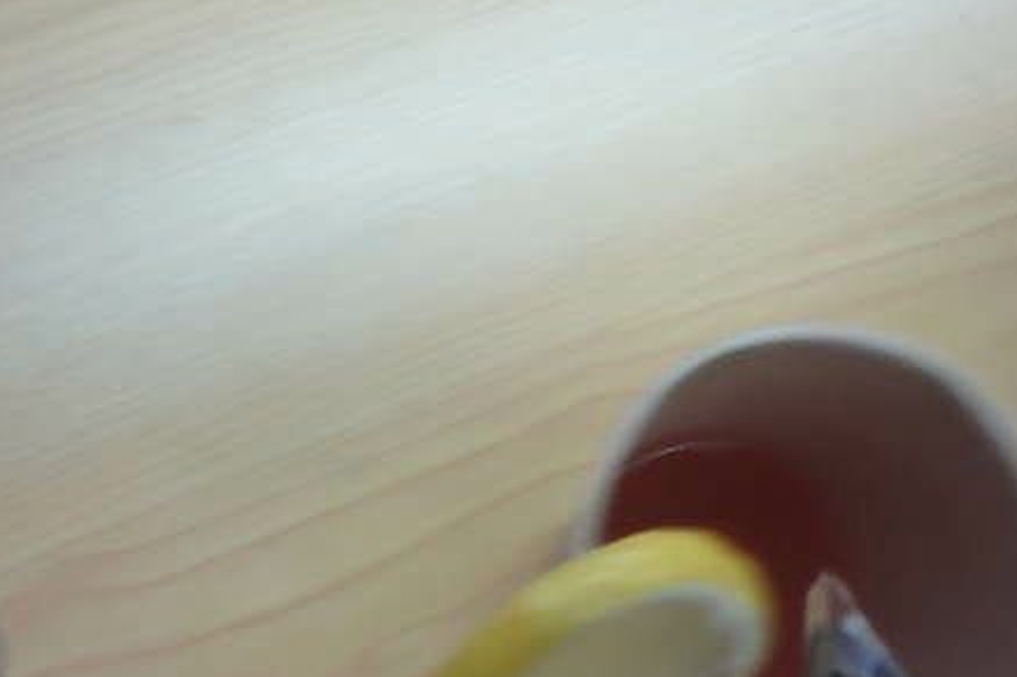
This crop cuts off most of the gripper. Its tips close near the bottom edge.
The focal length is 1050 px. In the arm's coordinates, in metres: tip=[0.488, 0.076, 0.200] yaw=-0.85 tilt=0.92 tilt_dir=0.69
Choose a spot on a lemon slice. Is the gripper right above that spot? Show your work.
Lemon slice: at (592, 666)
Where the gripper would land: (406, 672)
Gap right in the picture ≈ 0.023 m
Gap up in the picture ≈ 0.001 m
Picture right, in the arm's axes = (cos(yaw), sin(yaw)) = (cos(-0.85), sin(-0.85)) = (0.660, -0.751)
Picture up, in the arm's axes = (-sin(yaw), cos(yaw)) = (0.751, 0.660)
Move = gap right × picture right + gap up × picture up = 0.023 × (0.660, -0.751) + 0.001 × (0.751, 0.660) = (0.016, -0.017) m
Target = tip + move = (0.488, 0.076) + (0.016, -0.017) = (0.504, 0.059) m
Distance to move = √(0.016² + (-0.017)²) = 0.023 m
Lined up (within 0.02 m)? 0.023 ≥ 0.02, so no
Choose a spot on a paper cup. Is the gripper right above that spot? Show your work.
Paper cup: at (997, 529)
Where the gripper would land: (406, 672)
Gap right in the picture ≈ 0.089 m
Gap up in the picture ≈ 0.023 m
Picture right, in the arm's axes = (cos(yaw), sin(yaw)) = (cos(-0.85), sin(-0.85)) = (0.660, -0.751)
Picture up, in the arm's axes = (-sin(yaw), cos(yaw)) = (0.751, 0.660)
Move = gap right × picture right + gap up × picture up = 0.089 × (0.660, -0.751) + 0.023 × (0.751, 0.660) = (0.076, -0.052) m
Target = tip + move = (0.488, 0.076) + (0.076, -0.052) = (0.564, 0.024) m
Distance to move = √(0.076² + (-0.052)²) = 0.092 m
Lined up (within 0.02 m)? 0.092 ≥ 0.02, so no
